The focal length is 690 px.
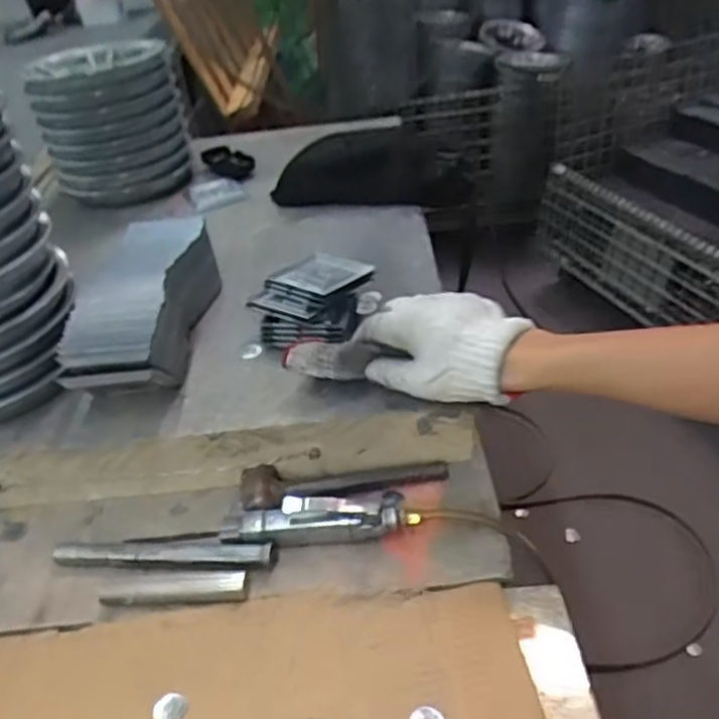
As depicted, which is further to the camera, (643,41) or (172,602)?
(643,41)

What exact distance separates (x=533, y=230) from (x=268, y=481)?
1704mm

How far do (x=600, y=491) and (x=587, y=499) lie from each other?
3.1 cm

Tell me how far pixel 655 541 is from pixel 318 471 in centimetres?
93.5

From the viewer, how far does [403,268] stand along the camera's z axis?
883mm

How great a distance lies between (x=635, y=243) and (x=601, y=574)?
0.783m

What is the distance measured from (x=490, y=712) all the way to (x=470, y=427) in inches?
9.30

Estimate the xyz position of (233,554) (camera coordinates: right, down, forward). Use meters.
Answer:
(-0.106, 0.164, 0.583)

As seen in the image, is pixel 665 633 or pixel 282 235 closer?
pixel 282 235

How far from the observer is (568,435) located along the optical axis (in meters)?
1.329

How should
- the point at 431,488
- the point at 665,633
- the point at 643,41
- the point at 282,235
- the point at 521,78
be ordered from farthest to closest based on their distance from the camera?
the point at 521,78 > the point at 643,41 > the point at 665,633 > the point at 282,235 > the point at 431,488

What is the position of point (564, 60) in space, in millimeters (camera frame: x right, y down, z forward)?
(585, -853, 1982)

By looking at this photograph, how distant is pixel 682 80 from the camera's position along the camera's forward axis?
69.97 inches

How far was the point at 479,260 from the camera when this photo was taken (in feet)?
7.497

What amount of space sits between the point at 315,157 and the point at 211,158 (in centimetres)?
25.5

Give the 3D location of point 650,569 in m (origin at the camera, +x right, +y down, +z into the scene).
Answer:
(0.541, 0.391, 1.293)

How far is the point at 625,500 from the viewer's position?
4.523ft

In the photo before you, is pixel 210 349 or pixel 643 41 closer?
pixel 210 349

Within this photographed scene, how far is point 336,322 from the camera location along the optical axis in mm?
738

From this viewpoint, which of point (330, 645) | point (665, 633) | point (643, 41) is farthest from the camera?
point (643, 41)

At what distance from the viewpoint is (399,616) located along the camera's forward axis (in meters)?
0.540

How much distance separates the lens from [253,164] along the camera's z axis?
119.1 centimetres

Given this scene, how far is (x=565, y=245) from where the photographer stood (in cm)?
190.8
